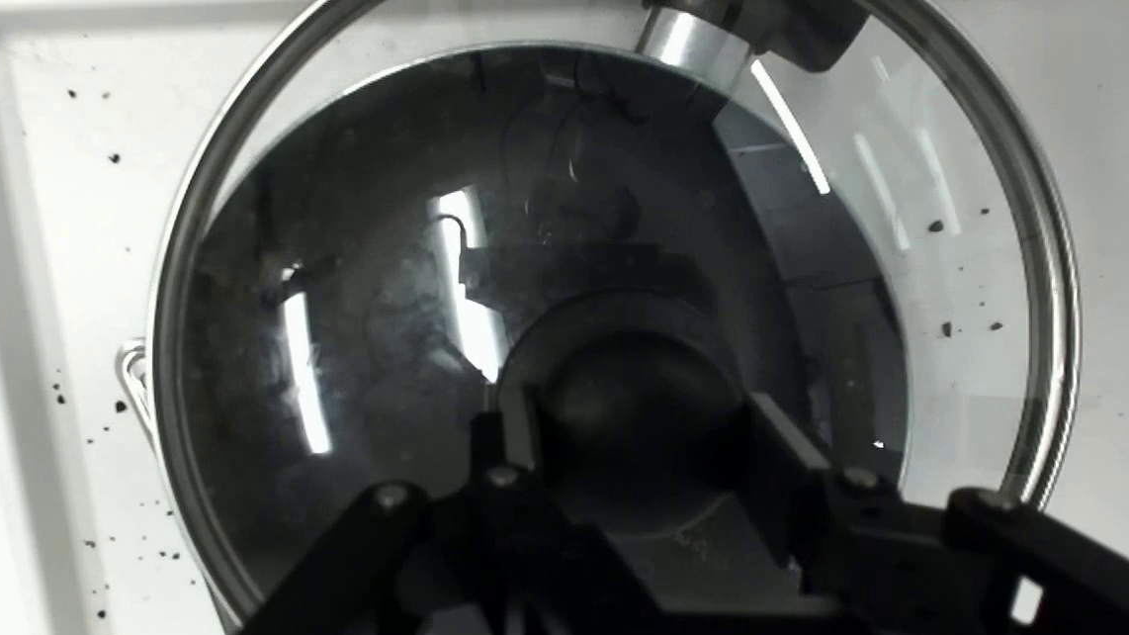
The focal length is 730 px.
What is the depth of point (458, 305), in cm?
20.6
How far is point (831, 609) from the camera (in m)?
0.101
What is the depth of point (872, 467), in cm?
21.2
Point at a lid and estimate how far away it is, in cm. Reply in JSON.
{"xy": [516, 181], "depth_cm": 19.9}
